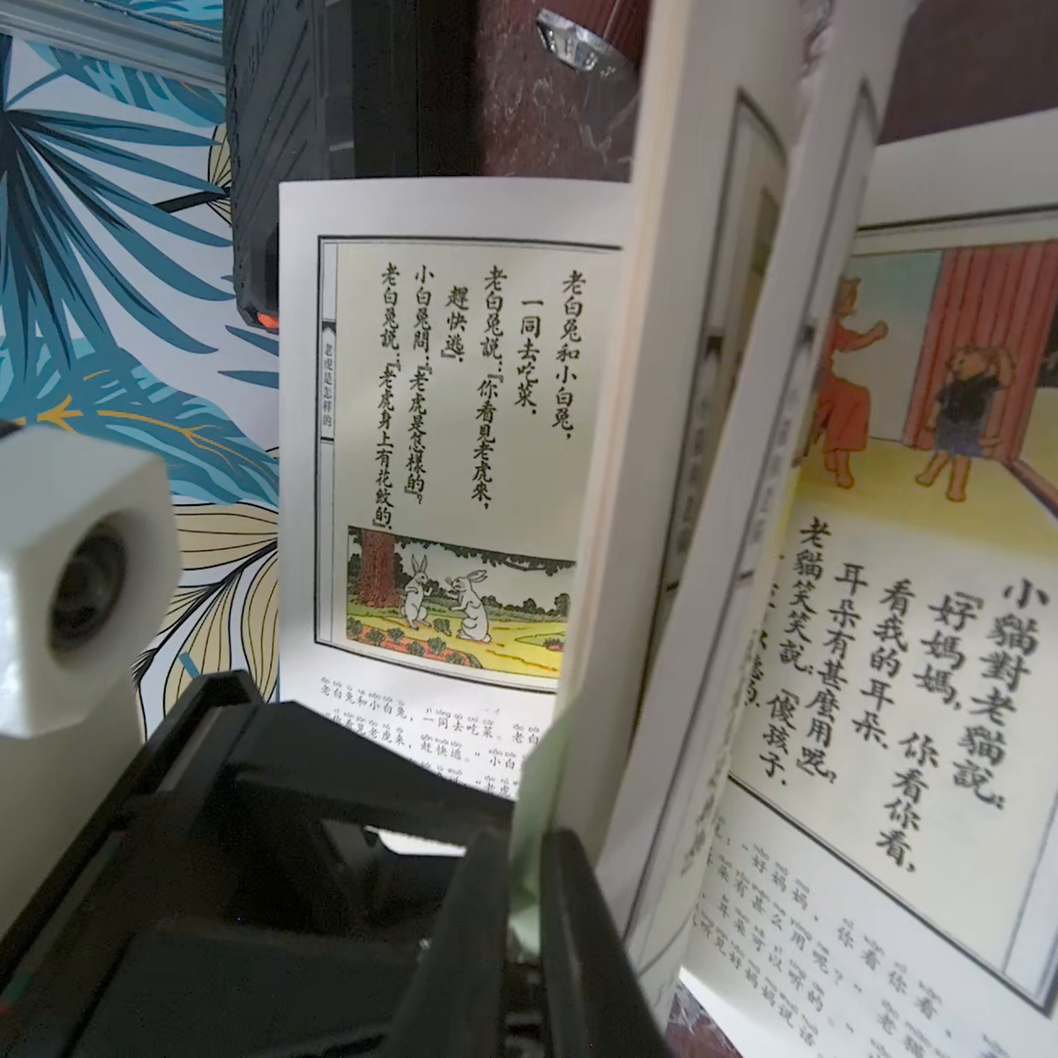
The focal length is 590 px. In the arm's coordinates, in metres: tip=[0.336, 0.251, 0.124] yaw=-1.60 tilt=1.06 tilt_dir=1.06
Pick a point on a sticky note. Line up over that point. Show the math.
Sticky note: at (535, 780)
Where the gripper would land: (871, 726)
Offset right in the image ≈ 0.003 m
Offset up in the image ≈ 0.013 m, ignoring height (the point only appears below the landing spot because of the viewpoint)
Image right, in the arm's axes = (cos(yaw), sin(yaw)) = (cos(-1.60), sin(-1.60)) = (-0.029, -1.000)
Image up, in the arm's axes = (-sin(yaw), cos(yaw)) = (1.000, -0.029)
Move = offset right * image right + offset up * image up = 0.003 * (-0.029, -1.000) + 0.013 * (1.000, -0.029) = (0.013, -0.003) m
Target = tip + move = (0.336, 0.251) + (0.013, -0.003) = (0.349, 0.248) m
Distance to move = sqrt(0.013^2 + (-0.003)^2) = 0.013 m
Already lined up (within 0.02 m)? 0.013 < 0.02, so yes
